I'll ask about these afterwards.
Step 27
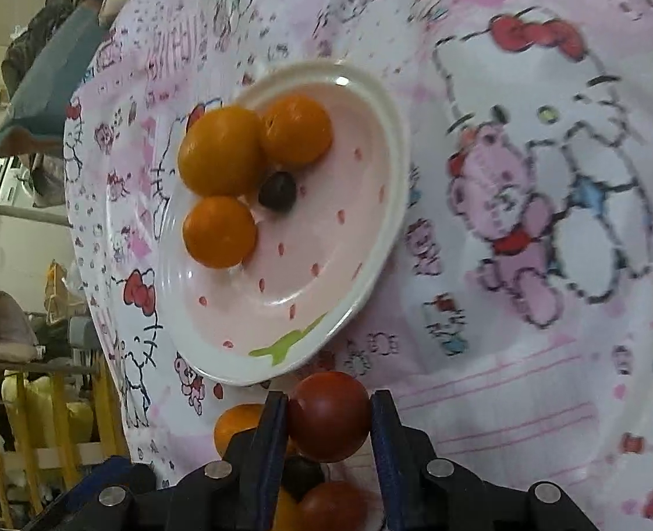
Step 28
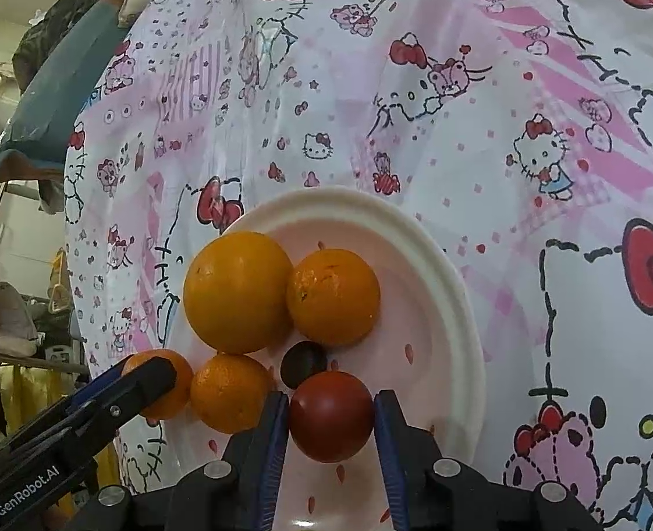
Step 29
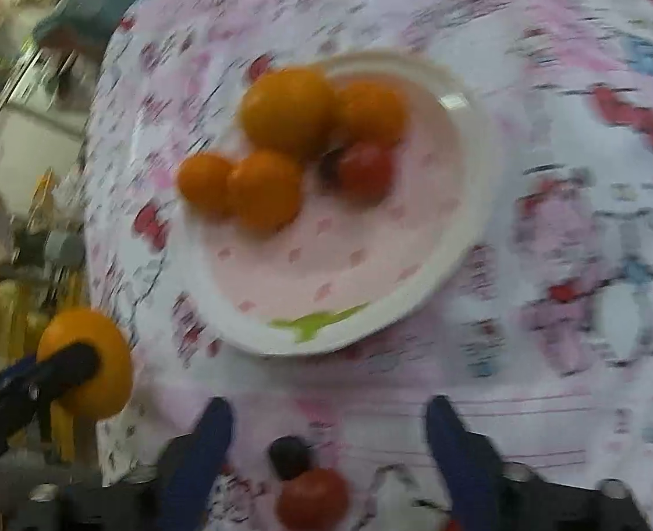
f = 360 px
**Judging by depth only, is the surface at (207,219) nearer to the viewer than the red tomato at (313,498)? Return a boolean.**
False

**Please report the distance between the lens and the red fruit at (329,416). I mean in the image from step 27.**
11.0 centimetres

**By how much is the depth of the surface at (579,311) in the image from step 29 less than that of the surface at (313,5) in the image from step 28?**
12.0 centimetres

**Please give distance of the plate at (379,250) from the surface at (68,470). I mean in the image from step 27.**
166.6 centimetres

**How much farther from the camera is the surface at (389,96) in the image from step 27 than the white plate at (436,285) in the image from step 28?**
2.2 centimetres

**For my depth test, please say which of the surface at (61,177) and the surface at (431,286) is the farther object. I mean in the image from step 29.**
The surface at (61,177)

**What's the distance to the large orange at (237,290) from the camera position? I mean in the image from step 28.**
16.0 centimetres

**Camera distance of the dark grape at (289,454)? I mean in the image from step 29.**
15.6 centimetres

